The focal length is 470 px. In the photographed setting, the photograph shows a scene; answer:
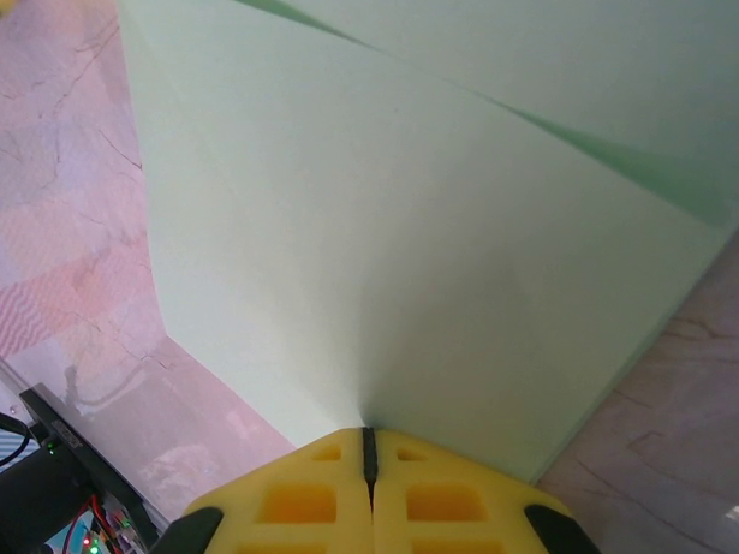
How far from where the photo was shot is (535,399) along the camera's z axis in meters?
0.06

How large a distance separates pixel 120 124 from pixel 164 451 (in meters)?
0.16

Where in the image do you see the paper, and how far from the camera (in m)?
[382,226], 0.067 m

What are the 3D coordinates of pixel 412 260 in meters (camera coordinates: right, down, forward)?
(0.006, -0.002, 0.066)

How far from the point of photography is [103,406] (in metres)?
0.25

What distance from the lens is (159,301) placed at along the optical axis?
13.3 cm

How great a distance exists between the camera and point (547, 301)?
0.06m

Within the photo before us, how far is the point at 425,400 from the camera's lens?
0.08 metres

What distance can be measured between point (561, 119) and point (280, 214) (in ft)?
0.16

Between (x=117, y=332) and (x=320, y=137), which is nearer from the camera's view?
(x=320, y=137)

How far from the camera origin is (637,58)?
0.04m

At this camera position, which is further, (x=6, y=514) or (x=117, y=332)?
(x=6, y=514)

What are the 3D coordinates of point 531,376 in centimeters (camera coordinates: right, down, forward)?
(2.1, 1.3, 6.3)

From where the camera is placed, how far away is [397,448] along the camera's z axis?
0.08 metres

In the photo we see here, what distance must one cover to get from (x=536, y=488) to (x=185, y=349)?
0.10 m

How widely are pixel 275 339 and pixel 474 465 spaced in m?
0.05

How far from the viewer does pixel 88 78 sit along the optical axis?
0.10m
